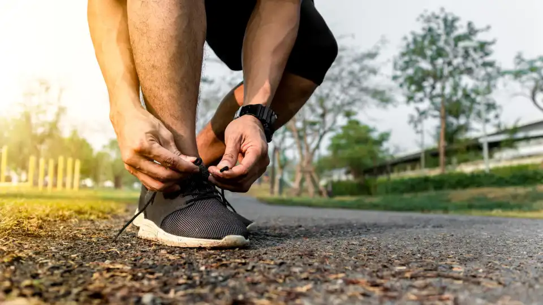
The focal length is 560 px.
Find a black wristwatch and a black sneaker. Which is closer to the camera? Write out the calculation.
Black wristwatch: pixel (261, 117), depth ≈ 110.7 cm
Black sneaker: pixel (190, 217), depth ≈ 98.8 cm
Comparison: 98.8 < 110.7
Answer: black sneaker
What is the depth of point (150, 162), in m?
0.93
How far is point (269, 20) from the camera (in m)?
1.22
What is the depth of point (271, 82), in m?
1.17
